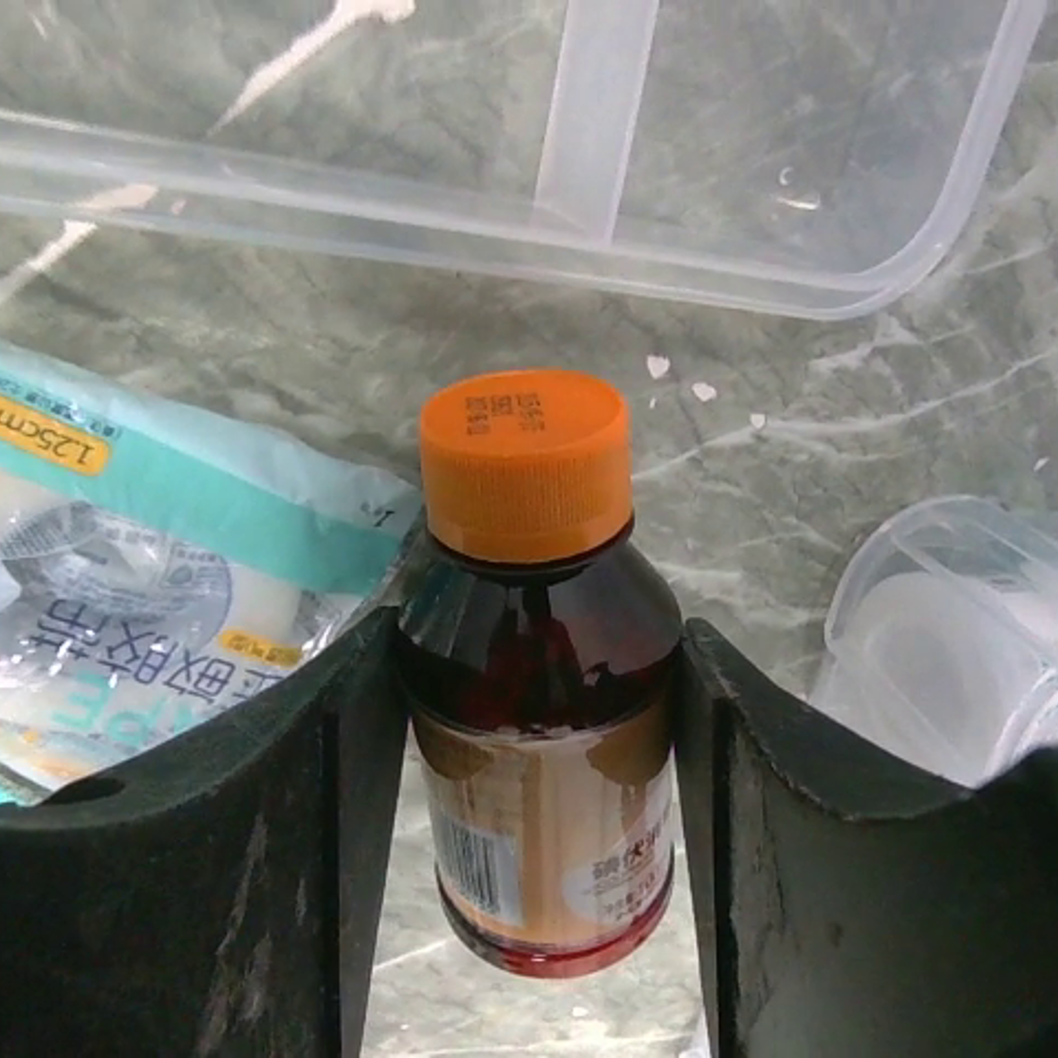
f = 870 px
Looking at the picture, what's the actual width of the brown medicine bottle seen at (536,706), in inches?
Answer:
It's about 1.5 inches across.
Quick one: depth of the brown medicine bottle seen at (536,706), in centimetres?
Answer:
11.8 centimetres.
